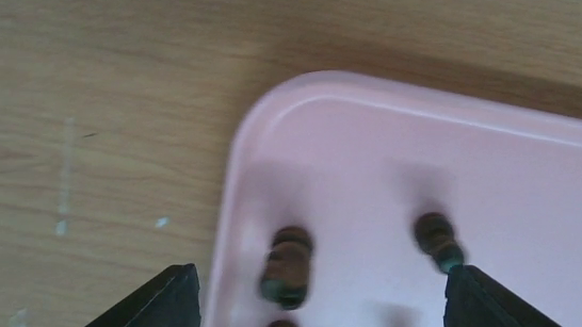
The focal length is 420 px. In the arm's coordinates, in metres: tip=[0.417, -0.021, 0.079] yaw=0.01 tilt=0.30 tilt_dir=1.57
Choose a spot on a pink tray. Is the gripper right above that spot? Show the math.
Pink tray: pixel (552, 198)
Where the gripper would land: (322, 211)
Error right in the picture ≈ 0.086 m
Error up in the picture ≈ 0.004 m
Picture right, in the arm's axes = (cos(yaw), sin(yaw)) = (cos(0.01), sin(0.01)) = (1.000, 0.010)
Picture up, in the arm's axes = (-sin(yaw), cos(yaw)) = (-0.010, 1.000)
Move = error right × picture right + error up × picture up = 0.086 × (1.000, 0.010) + 0.004 × (-0.010, 1.000) = (0.086, 0.005) m
Goal = tip + move = (0.417, -0.021) + (0.086, 0.005) = (0.503, -0.016) m
Length of the move = √(0.086² + 0.005²) = 0.086 m
Lined up (within 0.02 m)? 0.086 ≥ 0.02, so no
